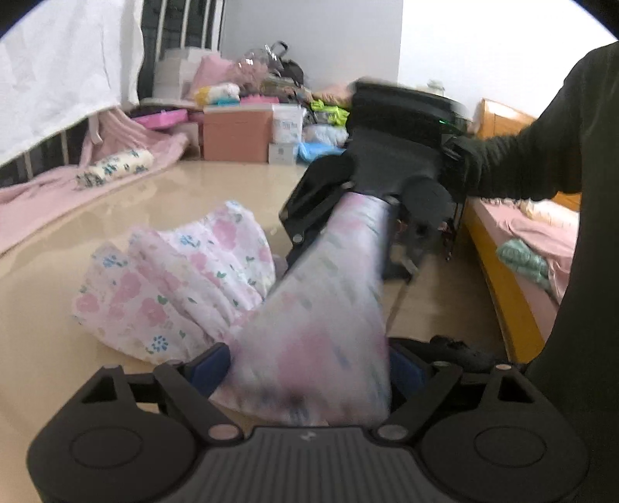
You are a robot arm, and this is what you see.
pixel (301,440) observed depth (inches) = 2.2
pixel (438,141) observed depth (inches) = 7.7
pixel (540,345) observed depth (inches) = 23.2
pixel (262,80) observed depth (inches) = 27.9
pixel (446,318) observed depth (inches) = 45.0
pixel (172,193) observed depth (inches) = 16.9
